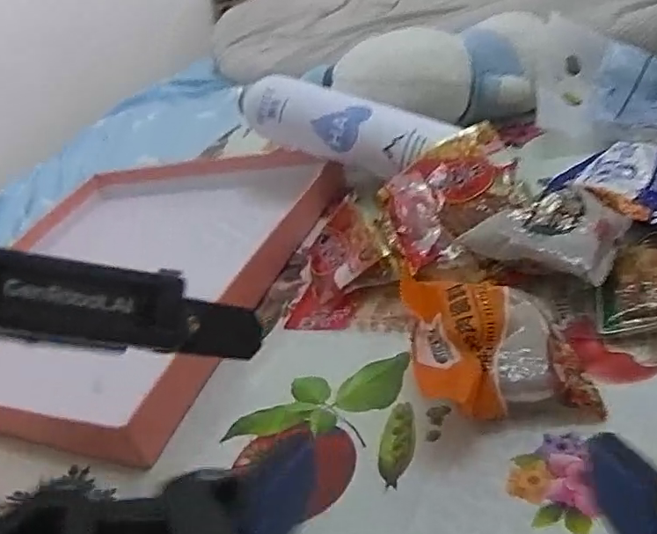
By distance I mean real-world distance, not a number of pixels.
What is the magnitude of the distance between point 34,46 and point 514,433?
5.063 ft

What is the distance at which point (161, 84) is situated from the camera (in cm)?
113.3

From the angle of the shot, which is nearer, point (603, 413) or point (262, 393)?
point (603, 413)

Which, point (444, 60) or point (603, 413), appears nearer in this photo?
point (603, 413)

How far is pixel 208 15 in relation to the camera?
6.500 ft

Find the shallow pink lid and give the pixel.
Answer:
(123, 384)

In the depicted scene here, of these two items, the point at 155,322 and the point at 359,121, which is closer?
the point at 155,322

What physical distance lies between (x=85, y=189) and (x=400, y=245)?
434 mm

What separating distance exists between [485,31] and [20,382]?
504 mm

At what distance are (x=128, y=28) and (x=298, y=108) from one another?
1396mm

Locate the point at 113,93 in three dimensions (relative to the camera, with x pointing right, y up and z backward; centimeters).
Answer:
(-60.0, 46.8, -168.2)

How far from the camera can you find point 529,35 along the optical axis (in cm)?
56.2

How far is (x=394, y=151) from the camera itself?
0.494 metres

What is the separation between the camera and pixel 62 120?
1.542 m

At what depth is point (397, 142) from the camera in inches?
19.40

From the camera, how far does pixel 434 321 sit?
0.326m

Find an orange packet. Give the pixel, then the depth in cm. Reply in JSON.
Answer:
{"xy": [487, 353], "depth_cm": 30.3}

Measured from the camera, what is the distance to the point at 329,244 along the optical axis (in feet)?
1.541

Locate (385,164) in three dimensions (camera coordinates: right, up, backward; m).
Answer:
(0.043, 0.080, -0.503)
